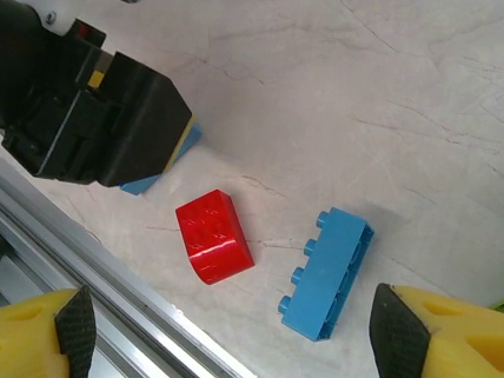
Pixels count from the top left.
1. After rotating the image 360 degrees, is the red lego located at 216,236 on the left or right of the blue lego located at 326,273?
Left.
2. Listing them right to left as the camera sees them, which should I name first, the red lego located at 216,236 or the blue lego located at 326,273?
The blue lego.
